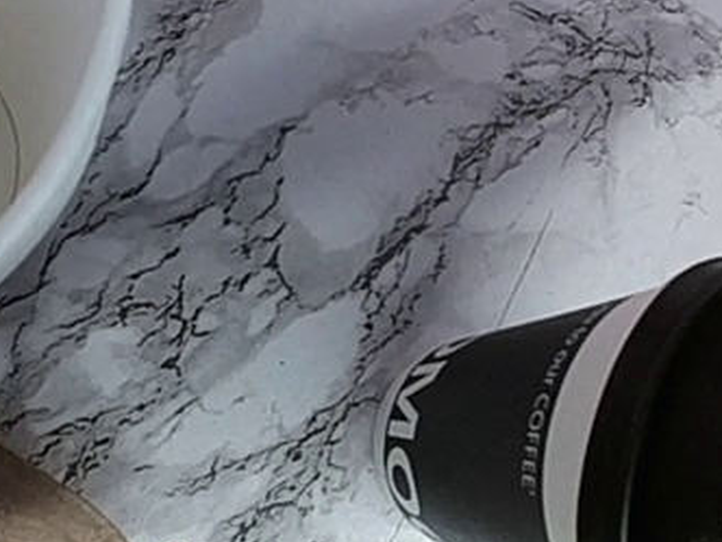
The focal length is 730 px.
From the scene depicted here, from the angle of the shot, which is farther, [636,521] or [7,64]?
[7,64]

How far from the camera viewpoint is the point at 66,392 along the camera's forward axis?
0.18 metres

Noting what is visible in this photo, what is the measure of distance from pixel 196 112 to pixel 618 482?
152 millimetres

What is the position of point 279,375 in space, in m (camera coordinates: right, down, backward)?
(-0.023, 0.030, -0.209)

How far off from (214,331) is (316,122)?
7.1cm

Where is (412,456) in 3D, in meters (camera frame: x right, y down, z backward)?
(0.012, 0.047, -0.184)

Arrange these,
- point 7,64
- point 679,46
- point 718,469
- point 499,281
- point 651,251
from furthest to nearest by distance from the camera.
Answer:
point 679,46 > point 651,251 > point 499,281 > point 7,64 > point 718,469

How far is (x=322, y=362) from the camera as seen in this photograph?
0.21 metres

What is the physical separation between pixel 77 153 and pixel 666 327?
97mm

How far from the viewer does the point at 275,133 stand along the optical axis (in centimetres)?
21.6

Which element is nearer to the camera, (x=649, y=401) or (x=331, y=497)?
(x=649, y=401)

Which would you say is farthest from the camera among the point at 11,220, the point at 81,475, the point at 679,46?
the point at 679,46

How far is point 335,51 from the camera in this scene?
227 millimetres

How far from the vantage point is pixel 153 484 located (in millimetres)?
190

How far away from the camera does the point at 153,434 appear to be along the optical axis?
7.54 inches

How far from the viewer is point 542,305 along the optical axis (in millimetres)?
252

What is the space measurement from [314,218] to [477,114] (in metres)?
0.07

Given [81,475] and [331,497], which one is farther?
[331,497]

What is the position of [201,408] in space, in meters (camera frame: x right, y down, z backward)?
(-0.044, 0.038, -0.198)

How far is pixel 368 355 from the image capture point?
0.728 feet

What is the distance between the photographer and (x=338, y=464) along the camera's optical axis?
21.3 cm

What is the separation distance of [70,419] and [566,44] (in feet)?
0.73
